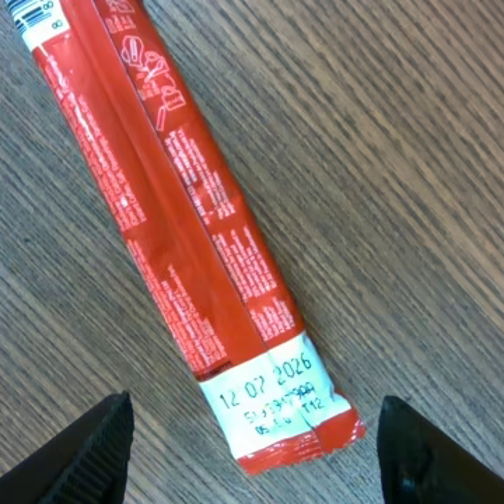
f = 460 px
What distance lies between the red packet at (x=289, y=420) and the tips of the gripper? 2.1 cm.
